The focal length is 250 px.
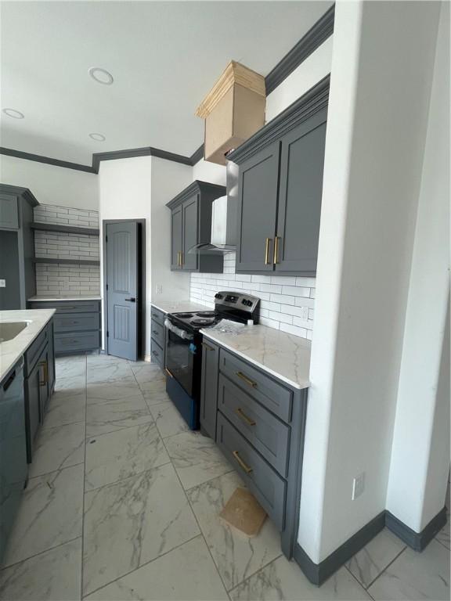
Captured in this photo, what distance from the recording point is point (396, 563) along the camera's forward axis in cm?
122

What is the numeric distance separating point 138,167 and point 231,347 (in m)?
3.27

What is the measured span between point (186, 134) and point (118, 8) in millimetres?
1492

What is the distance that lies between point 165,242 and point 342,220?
3114 millimetres

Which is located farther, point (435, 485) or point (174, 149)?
point (174, 149)

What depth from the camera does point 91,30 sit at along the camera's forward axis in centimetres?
184

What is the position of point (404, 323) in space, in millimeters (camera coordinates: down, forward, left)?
(118, 1274, -911)

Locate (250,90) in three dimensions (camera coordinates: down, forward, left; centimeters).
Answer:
(-182, 216, -22)

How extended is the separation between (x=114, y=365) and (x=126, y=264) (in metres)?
1.45

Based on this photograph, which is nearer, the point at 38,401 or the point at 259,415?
the point at 259,415

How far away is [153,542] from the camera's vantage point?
4.19ft

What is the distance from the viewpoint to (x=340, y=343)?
103 cm

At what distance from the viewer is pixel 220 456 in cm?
189

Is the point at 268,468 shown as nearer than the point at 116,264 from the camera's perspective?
Yes

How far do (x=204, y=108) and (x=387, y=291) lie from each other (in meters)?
2.54

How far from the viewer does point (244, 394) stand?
1.48m

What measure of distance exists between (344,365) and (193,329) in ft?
4.13

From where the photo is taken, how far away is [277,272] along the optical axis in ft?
5.55

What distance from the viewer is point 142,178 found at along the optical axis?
360 centimetres

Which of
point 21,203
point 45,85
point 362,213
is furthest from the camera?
point 21,203

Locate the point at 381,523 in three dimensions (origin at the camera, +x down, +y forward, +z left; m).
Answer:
(1.23, 1.38, -0.86)

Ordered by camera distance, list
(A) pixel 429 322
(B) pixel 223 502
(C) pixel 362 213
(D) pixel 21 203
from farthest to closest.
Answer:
(D) pixel 21 203 > (B) pixel 223 502 > (A) pixel 429 322 > (C) pixel 362 213

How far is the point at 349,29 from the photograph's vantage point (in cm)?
91
